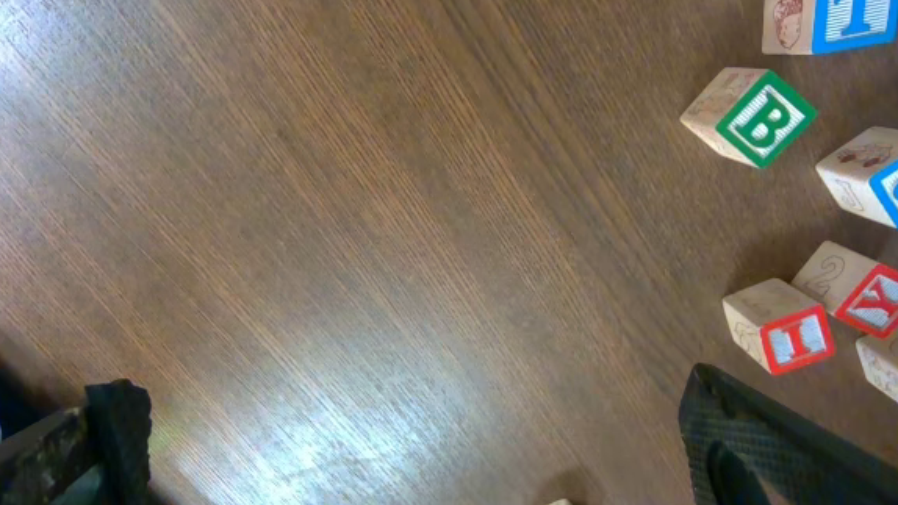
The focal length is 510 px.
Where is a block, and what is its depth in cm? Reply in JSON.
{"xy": [748, 116], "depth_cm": 21.0}
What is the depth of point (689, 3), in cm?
22.5
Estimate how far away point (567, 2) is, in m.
0.227
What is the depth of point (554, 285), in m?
0.270
